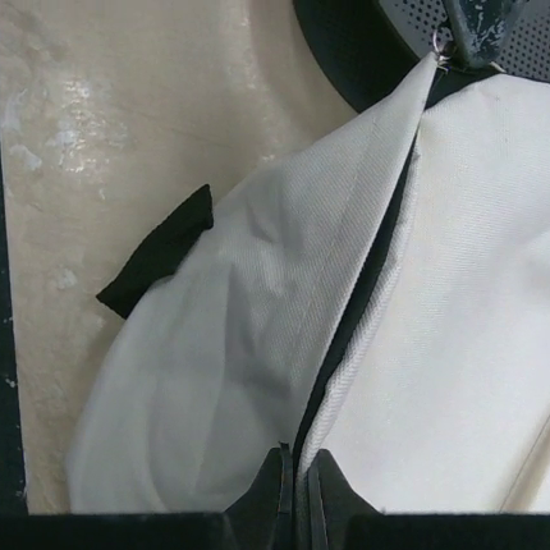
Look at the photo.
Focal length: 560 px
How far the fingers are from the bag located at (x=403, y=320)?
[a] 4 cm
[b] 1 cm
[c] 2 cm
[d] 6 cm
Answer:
[d]
